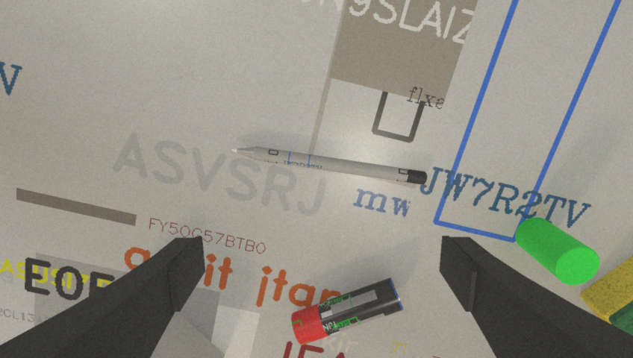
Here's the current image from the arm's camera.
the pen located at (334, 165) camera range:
21cm
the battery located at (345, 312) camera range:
22cm
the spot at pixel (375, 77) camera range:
20cm
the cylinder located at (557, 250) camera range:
19cm
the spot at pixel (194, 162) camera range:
22cm
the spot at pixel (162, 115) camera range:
21cm
